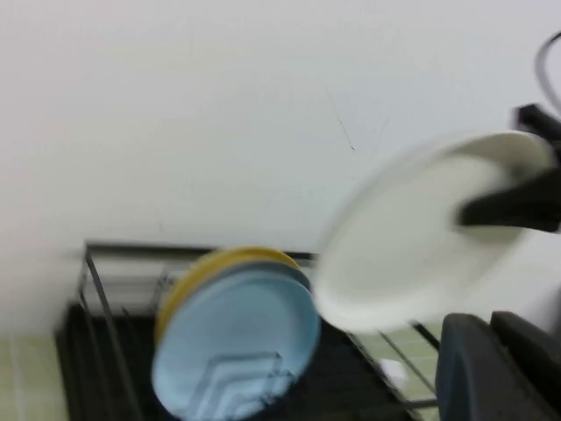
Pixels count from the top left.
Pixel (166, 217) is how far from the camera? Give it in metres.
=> Depth: 0.715m.
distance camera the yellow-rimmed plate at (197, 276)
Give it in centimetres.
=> It's roughly 60.0cm from the lens.
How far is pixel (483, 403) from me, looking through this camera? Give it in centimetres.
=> Looks like 7.7cm.
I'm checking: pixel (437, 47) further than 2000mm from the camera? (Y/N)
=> N
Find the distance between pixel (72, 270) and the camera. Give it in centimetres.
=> It's roughly 68.6cm from the lens.
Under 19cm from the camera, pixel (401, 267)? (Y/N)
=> N
